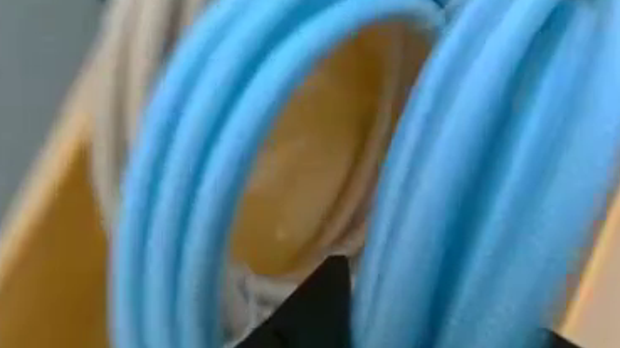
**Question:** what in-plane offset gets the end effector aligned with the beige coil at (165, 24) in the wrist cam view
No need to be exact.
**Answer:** Left by 0.04 meters / up by 0.05 meters

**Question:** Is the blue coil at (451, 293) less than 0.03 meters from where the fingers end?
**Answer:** No

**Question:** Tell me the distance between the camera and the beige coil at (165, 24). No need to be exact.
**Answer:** 0.10 meters

